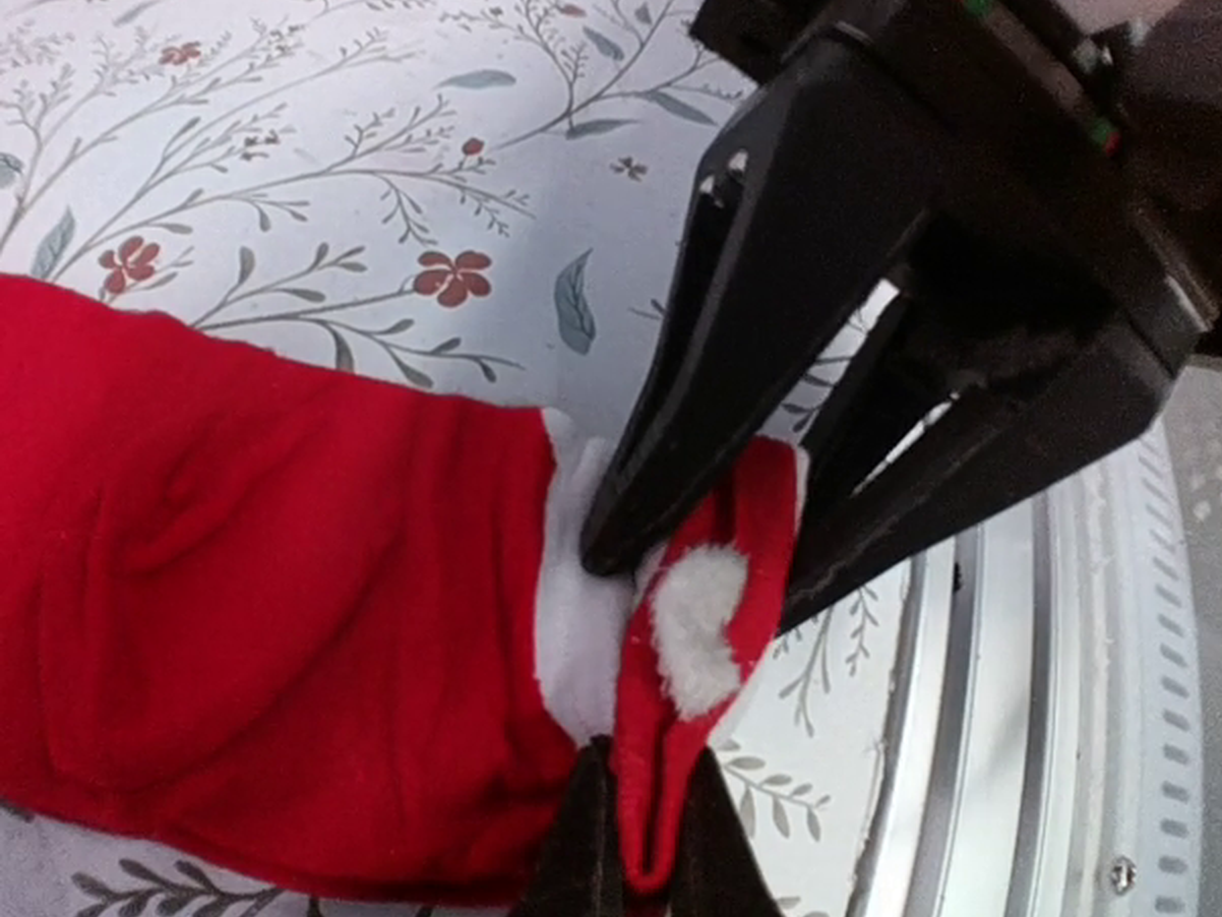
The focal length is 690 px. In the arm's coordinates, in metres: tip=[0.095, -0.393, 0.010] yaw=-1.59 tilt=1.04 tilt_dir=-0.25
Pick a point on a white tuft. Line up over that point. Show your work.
White tuft: pixel (696, 625)
Spot straight below the gripper: (620, 777)
Offset right in the image ~ -0.002 m
Offset up in the image ~ 0.018 m
Image right, in the arm's axes = (cos(yaw), sin(yaw)) = (cos(-1.59), sin(-1.59)) = (-0.019, -1.000)
Image up, in the arm's axes = (-sin(yaw), cos(yaw)) = (1.000, -0.019)
Move = offset right * image right + offset up * image up = -0.002 * (-0.019, -1.000) + 0.018 * (1.000, -0.019) = (0.018, 0.002) m
Goal = tip + move = (0.095, -0.393) + (0.018, 0.002) = (0.113, -0.391) m
Distance to move = sqrt(0.018**2 + 0.002**2) = 0.018 m
Lined up before the move (within 0.02 m)? 0.018 < 0.02, so yes
